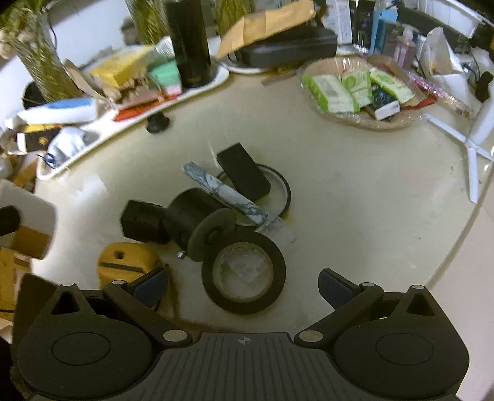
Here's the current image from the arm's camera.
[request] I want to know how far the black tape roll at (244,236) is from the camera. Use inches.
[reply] approximately 7.8 in
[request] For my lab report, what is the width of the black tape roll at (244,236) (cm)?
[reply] approximately 7.2 cm
